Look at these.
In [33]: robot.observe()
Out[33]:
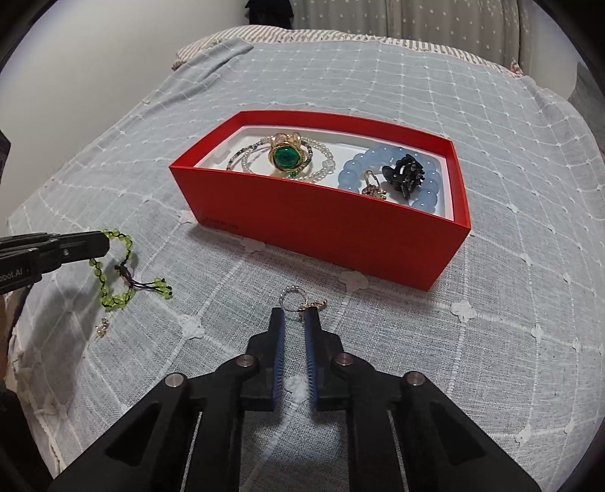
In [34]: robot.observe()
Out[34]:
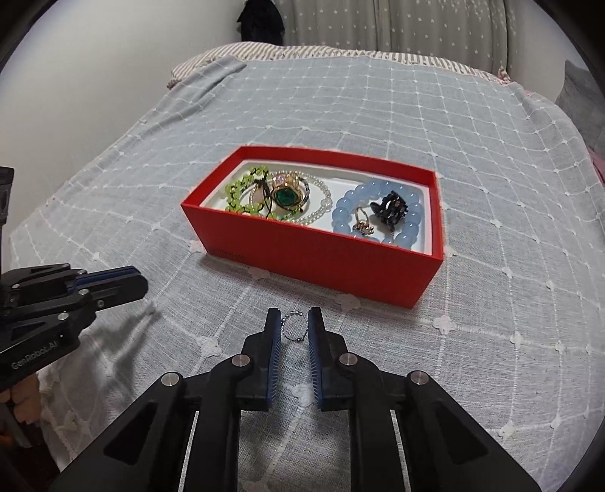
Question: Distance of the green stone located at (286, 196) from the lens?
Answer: About 6.9 inches

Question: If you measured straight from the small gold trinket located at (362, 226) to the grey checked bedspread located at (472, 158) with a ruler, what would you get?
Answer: About 13.8 inches

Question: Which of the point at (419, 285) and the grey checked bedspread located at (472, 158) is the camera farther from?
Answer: The grey checked bedspread located at (472, 158)

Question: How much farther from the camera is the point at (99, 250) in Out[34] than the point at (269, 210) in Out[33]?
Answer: 3.9 inches

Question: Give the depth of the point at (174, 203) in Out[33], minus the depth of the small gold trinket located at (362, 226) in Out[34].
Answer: 2.0 inches

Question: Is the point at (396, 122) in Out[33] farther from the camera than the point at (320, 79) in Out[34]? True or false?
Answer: False

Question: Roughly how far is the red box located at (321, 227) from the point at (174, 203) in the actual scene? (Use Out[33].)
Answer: About 6.4 inches

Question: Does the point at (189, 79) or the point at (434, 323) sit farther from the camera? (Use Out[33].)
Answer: The point at (189, 79)

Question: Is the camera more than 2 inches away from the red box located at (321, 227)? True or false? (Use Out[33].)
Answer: True

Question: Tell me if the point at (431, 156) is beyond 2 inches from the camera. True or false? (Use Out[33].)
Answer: True

